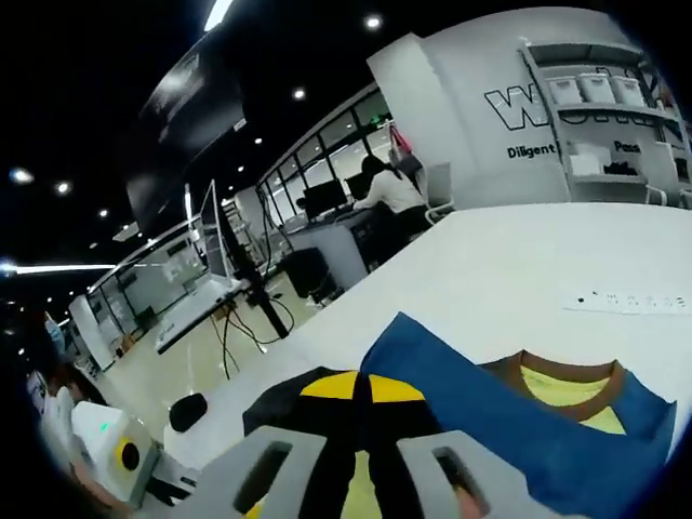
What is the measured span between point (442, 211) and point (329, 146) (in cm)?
293.7

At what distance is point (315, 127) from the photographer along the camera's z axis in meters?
3.559

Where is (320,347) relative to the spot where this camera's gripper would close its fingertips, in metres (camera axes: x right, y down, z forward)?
(-0.077, 0.077, 0.243)

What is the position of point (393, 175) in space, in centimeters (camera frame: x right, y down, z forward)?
(28.7, -80.8, 182.2)

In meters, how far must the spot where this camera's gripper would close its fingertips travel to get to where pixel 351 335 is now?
0.252

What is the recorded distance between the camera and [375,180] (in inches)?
72.69

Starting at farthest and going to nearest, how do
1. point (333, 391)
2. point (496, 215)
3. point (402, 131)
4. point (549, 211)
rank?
point (402, 131) → point (496, 215) → point (549, 211) → point (333, 391)

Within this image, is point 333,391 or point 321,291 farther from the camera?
point 321,291

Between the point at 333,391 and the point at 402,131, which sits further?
the point at 402,131

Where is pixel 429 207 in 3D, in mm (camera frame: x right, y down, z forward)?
(686, -616, 2097)

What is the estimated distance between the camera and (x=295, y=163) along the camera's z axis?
14.744 ft

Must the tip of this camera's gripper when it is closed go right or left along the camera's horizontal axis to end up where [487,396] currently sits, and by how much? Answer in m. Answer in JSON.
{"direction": "right", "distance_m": 0.078}

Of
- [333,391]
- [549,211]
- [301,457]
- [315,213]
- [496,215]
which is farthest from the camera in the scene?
[315,213]

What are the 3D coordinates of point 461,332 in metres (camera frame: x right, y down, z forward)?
(0.139, 0.085, 0.283)

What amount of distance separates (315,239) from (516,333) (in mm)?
2238

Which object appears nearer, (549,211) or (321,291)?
(549,211)

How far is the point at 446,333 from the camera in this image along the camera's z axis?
294 mm

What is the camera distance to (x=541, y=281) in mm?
291

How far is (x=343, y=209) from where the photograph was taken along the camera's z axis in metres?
2.541

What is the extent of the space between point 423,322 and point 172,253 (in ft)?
18.675

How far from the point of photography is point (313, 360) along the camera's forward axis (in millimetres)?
344

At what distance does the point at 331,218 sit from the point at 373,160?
73.9cm

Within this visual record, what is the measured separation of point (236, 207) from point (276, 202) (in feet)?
3.674

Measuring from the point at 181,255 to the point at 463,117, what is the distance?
19.021 ft

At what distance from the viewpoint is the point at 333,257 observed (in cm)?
227.3

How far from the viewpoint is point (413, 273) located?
513 mm

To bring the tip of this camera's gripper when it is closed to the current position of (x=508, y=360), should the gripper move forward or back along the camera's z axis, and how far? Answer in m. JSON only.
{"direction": "forward", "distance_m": 0.071}
